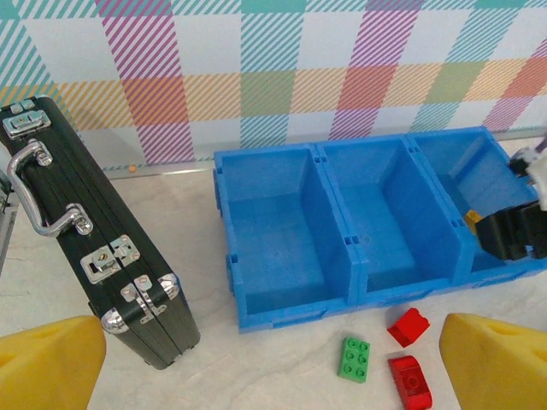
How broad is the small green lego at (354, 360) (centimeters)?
Around 3.4 centimeters, I'd say.
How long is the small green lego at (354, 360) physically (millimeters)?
Approximately 50 millimeters.
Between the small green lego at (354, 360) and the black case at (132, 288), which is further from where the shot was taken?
It's the small green lego.
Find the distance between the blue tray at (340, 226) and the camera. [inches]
Estimated at 16.9 inches.
